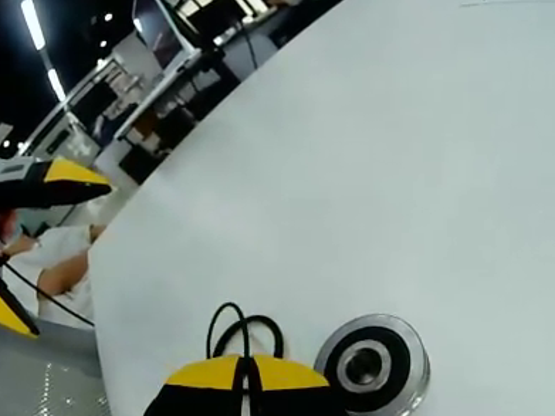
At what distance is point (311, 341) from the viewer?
5.12 inches

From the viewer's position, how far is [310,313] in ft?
0.465

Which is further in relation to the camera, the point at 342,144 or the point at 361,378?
the point at 342,144

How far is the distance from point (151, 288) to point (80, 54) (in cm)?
492.3

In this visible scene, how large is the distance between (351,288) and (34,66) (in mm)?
4490

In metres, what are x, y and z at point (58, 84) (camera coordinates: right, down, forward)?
(-3.383, -1.976, 3.515)

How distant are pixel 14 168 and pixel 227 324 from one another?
0.187 m

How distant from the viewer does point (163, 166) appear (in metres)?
0.508

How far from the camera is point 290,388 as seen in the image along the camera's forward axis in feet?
0.251

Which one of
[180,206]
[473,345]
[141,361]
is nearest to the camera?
[473,345]

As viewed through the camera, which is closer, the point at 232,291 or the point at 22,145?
the point at 232,291

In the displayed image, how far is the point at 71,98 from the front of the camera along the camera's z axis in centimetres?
379.8

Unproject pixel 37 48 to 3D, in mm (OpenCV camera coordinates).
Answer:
(-2625, -1813, 2203)

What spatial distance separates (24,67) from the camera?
8.132 feet

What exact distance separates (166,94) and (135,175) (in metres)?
3.028

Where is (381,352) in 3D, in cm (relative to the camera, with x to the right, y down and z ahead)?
(3.7, 5.0, 9.1)

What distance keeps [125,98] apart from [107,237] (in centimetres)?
379.9

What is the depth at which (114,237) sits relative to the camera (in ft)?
1.338

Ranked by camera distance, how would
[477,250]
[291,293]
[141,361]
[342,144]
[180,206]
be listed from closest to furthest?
[477,250] < [291,293] < [141,361] < [342,144] < [180,206]

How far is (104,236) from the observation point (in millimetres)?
451

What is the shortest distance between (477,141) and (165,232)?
0.967 ft

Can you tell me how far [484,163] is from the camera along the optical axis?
135 millimetres

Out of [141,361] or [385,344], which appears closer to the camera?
[385,344]
